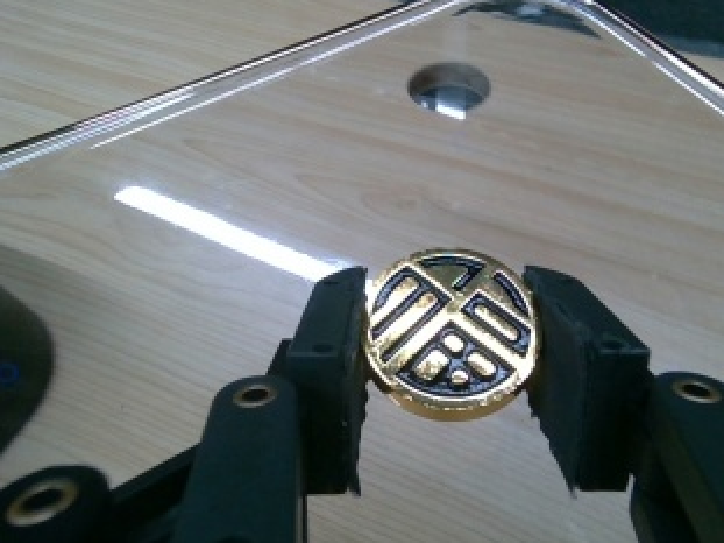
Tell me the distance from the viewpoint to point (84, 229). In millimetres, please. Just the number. 265
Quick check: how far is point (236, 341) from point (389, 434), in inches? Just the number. 3.0
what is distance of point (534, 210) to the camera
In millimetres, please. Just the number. 243
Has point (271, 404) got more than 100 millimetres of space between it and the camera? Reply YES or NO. NO.
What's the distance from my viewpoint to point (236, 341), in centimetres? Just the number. 22.0
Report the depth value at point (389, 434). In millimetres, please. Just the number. 190
